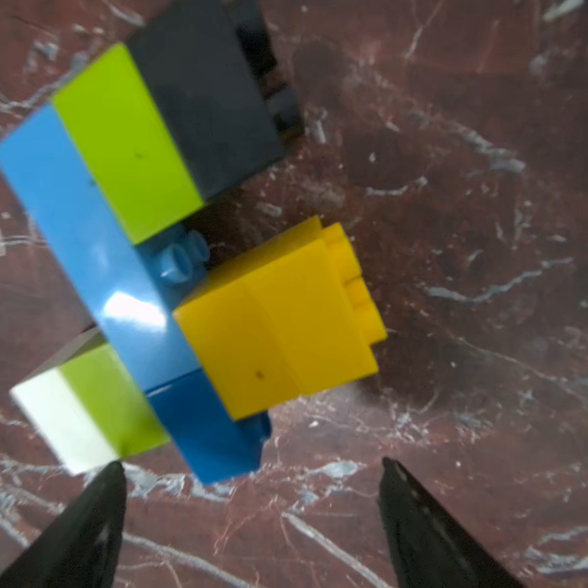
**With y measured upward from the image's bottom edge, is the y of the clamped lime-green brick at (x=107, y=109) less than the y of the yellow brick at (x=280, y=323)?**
no

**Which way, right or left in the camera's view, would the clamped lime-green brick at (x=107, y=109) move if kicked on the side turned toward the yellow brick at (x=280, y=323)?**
left

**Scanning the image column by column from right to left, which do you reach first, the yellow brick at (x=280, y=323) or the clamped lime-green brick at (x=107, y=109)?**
the yellow brick

